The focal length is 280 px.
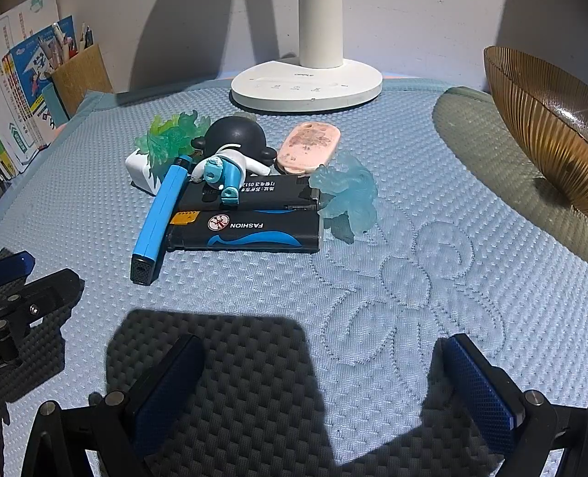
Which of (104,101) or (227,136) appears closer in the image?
(227,136)

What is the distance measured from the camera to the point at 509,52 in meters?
0.187

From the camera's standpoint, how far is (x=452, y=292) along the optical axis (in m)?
0.114

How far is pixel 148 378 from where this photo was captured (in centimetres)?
7.5

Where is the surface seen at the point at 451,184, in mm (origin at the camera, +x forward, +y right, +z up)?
(161, 101, 37)

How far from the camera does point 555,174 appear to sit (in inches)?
4.98

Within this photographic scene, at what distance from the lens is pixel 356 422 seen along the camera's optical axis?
0.281 ft

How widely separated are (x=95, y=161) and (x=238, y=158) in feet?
0.636

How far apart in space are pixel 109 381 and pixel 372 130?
23.7 cm

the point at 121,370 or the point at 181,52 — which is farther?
the point at 181,52

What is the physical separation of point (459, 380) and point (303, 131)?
175 mm

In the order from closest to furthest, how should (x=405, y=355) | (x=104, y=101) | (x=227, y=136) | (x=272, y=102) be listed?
(x=405, y=355)
(x=227, y=136)
(x=272, y=102)
(x=104, y=101)

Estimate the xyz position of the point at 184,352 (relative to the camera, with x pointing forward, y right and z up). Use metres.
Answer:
(0.093, -0.041, -0.041)

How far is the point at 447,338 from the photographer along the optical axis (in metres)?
0.101

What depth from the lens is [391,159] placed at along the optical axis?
7.09 inches

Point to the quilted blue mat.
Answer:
(525,298)

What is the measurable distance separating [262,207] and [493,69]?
0.195m

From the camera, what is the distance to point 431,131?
0.666 feet
